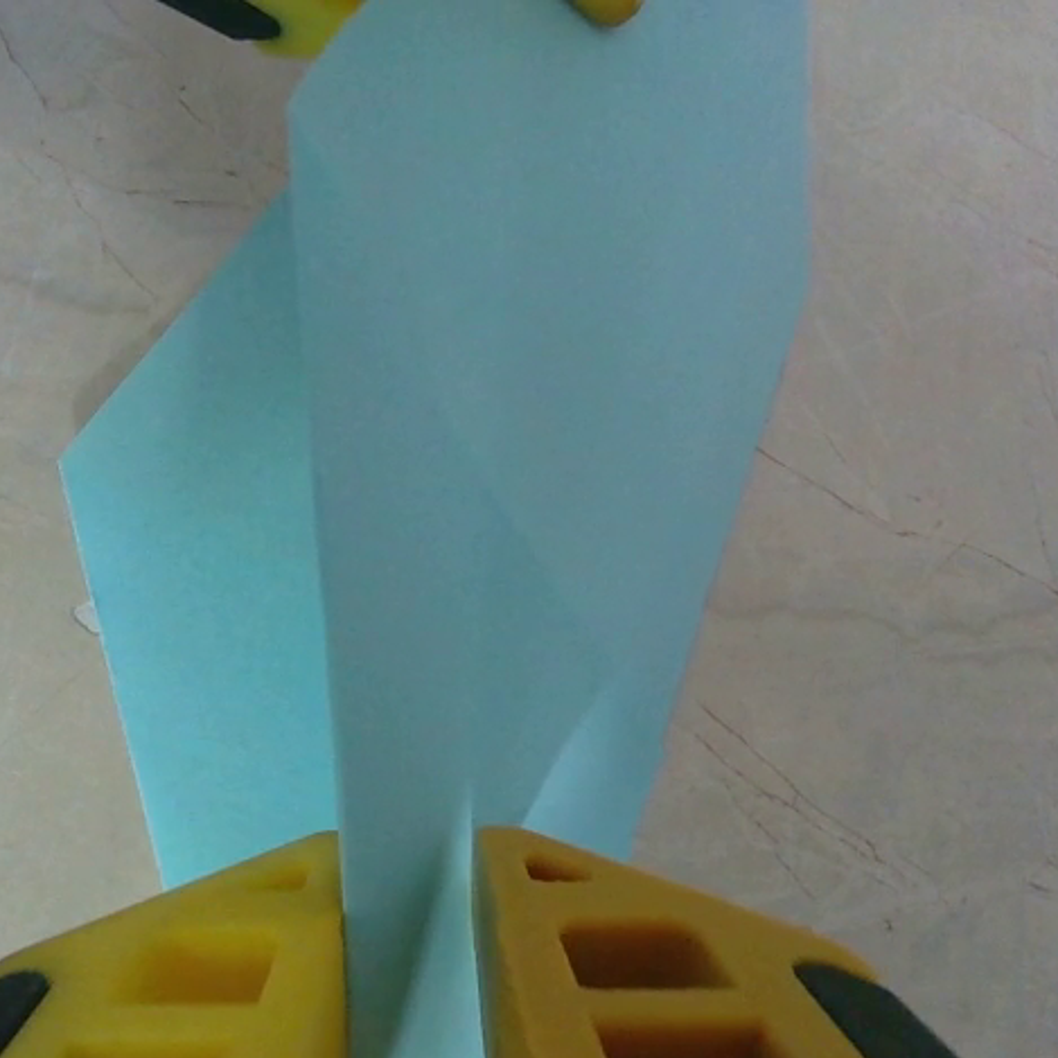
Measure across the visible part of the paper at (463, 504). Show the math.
True span: about 9.9 cm
Edges: (115, 395), (709, 582)
Apparent span = sqrt((709 - 115)^2 + (582 - 395)^2) = 623 px
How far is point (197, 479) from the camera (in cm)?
13.6
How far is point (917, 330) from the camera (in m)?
0.171
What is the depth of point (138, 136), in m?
0.167
